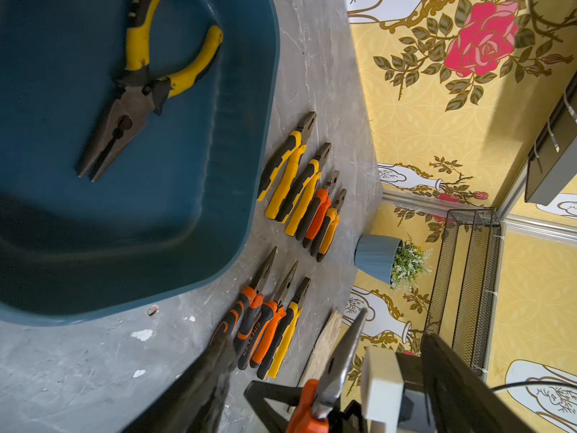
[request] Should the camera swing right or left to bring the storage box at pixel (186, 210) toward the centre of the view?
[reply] Left
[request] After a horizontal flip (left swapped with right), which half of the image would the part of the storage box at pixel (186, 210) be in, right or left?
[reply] Right
